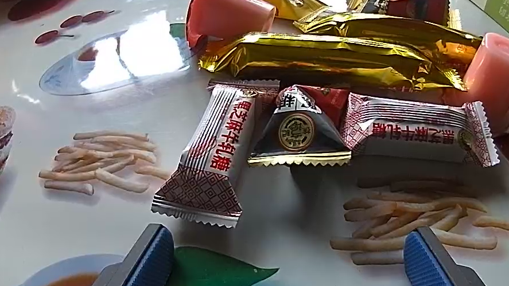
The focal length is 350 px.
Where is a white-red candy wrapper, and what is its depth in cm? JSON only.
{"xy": [389, 127], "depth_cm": 13.8}
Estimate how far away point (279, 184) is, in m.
0.138
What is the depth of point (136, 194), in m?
0.133
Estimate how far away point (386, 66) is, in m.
0.164
